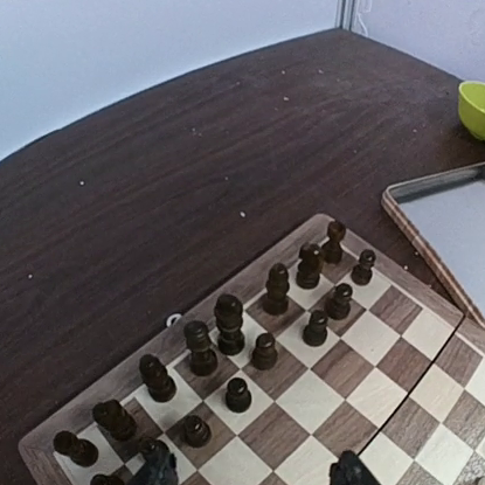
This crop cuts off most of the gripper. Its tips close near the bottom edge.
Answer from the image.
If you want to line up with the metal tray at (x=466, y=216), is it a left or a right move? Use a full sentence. Relative to the end effector, the metal tray at (x=466, y=216) falls on the right.
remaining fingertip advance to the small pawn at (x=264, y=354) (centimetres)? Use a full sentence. For the fingertips to be even with the small pawn at (x=264, y=354), the arm must advance 12 centimetres.
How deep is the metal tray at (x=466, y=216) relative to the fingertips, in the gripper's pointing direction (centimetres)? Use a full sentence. To be level with the metal tray at (x=466, y=216), the gripper must still advance 28 centimetres.
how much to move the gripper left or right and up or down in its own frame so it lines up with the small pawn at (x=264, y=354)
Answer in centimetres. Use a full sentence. To center the small pawn at (x=264, y=354) on the tool axis, the gripper moves 1 centimetre right and 5 centimetres down.
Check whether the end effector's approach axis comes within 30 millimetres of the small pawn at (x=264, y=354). nope
